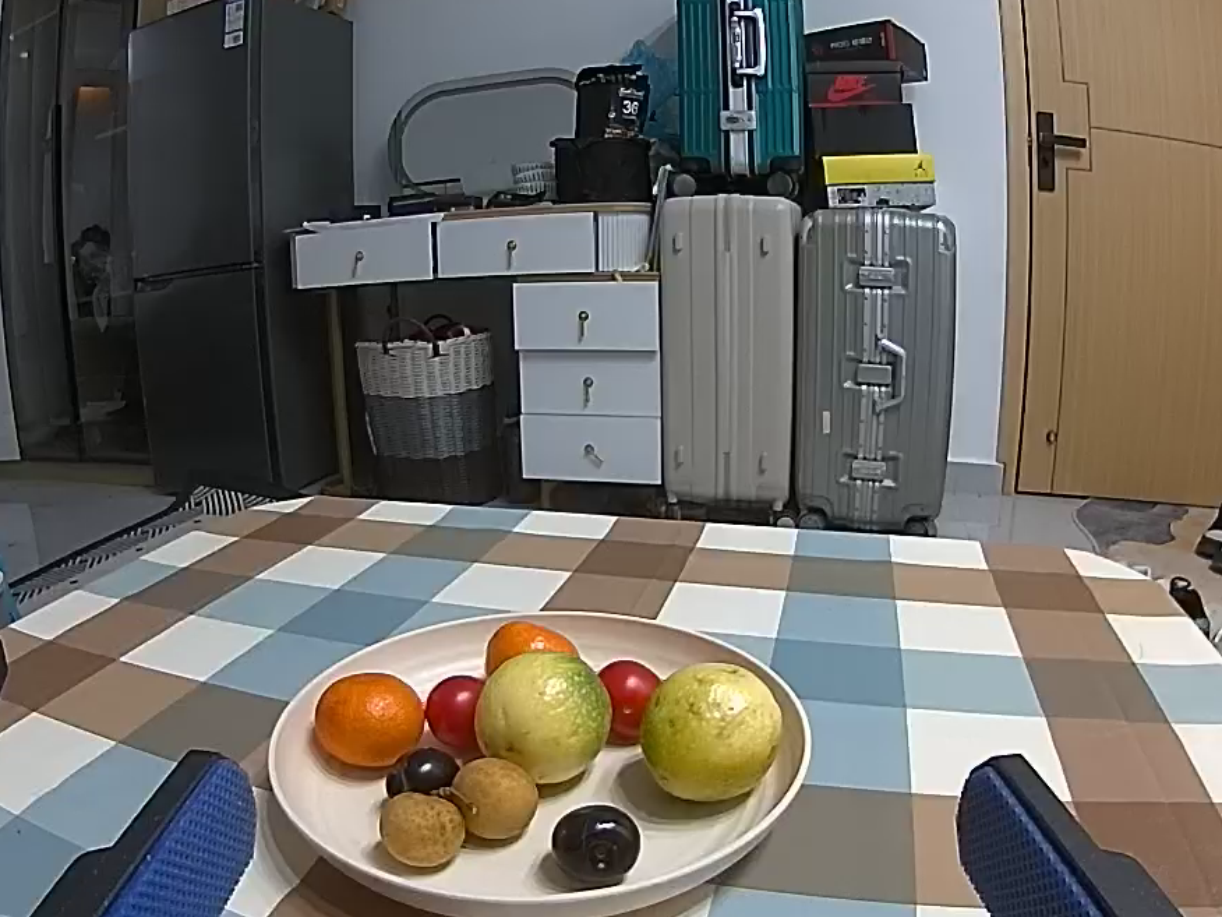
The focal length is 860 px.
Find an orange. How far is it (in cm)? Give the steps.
Pixel: (368, 720)
Edge pixels: (364, 768), (374, 673)
Apparent span = sqrt((374 - 364)^2 + (768 - 673)^2) = 96 px
Actual span ≈ 3.6 cm
Depth = focal length * actual span / apparent span = 860 * 3.6 / 96 = 32.2 cm
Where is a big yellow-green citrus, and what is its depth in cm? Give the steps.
Pixel: (543, 718)
Edge pixels: (485, 679), (603, 746)
Apparent span = sqrt((603 - 485)^2 + (746 - 679)^2) = 136 px
Actual span ≈ 4.8 cm
Depth = focal length * actual span / apparent span = 860 * 4.8 / 136 = 30.4 cm
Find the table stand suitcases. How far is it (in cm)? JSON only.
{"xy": [805, 369], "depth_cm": 182.9}
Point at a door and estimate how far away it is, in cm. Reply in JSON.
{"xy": [1147, 145], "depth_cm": 183.6}
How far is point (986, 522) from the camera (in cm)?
199.6
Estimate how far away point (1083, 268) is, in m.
2.003
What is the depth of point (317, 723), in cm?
30.8
